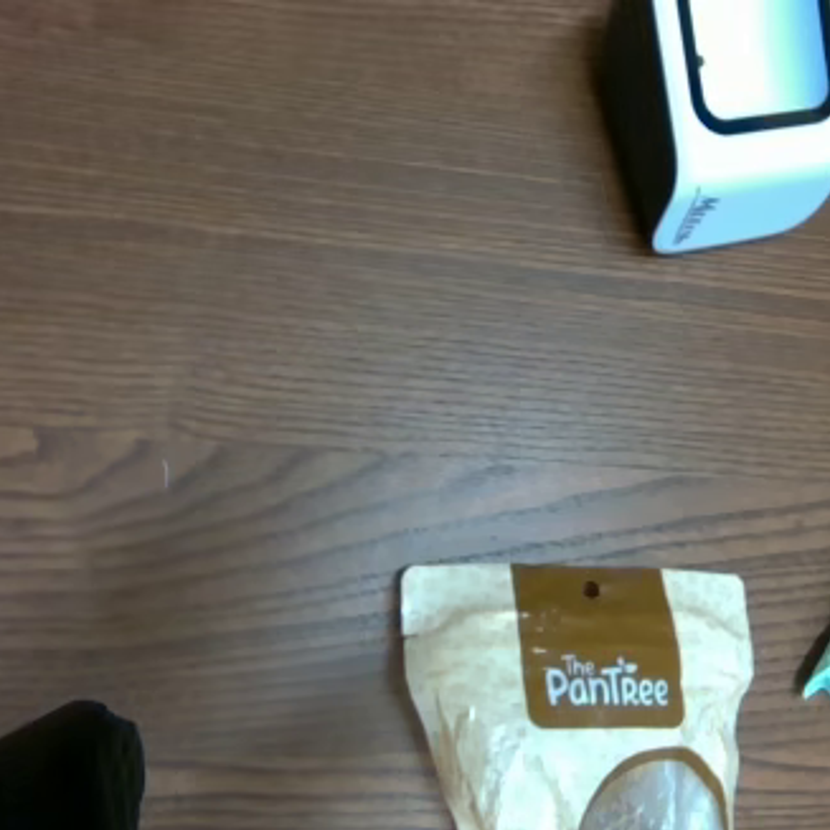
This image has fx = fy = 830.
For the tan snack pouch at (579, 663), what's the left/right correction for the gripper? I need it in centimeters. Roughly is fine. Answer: 2 to the right
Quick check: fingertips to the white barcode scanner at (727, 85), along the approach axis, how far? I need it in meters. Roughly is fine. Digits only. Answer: 0.29
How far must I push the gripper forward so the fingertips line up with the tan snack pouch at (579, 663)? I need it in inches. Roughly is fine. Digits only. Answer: 7
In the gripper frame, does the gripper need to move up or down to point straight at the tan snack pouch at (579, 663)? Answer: down
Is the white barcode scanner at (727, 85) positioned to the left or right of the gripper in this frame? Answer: right
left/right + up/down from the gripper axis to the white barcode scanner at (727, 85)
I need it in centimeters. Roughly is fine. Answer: 8 to the right; 6 up
